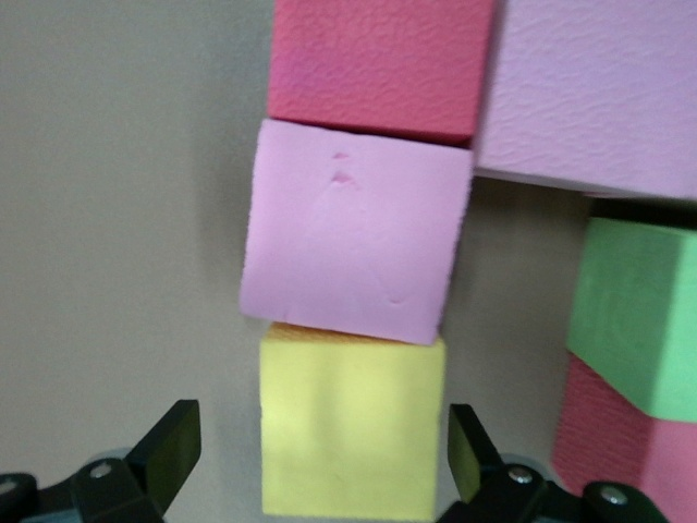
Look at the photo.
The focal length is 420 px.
> Estimate the sideways and vertical offset of the red block near [393, 68] from the gripper's line of sight. [cm] Round it.
right: 2; up: 12
> Can you tell how far the pink block near [356, 215] is from the camera in cm? Round it. Just the number.
13
> Could you tell me how far to the left or right the green block near [635, 304] is from the fingers in cm? Round it.
right: 11
> Compute the x-y correction (tool frame, no approach) needed to point the gripper at the pink block near [356, 215]. [cm] Round it.
right: 1; up: 8
